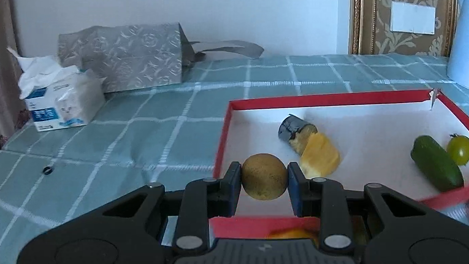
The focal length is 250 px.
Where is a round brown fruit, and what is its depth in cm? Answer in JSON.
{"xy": [263, 175], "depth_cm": 13.3}
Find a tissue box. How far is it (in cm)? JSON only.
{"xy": [68, 102], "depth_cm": 31.8}
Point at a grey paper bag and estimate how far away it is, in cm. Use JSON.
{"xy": [145, 55], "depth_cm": 44.0}
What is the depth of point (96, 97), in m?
0.384
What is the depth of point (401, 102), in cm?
33.8
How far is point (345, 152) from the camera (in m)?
0.275
